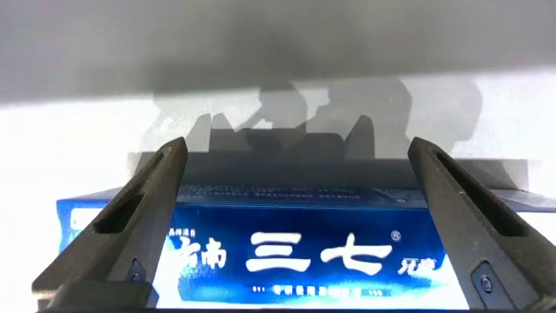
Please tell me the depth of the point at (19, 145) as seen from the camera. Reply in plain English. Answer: The point at (19, 145) has a depth from the camera of 17.0 centimeters.
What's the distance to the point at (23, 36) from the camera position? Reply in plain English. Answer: The camera is separated from the point at (23, 36) by 16.8 centimeters.
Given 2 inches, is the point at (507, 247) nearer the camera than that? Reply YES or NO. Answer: NO.
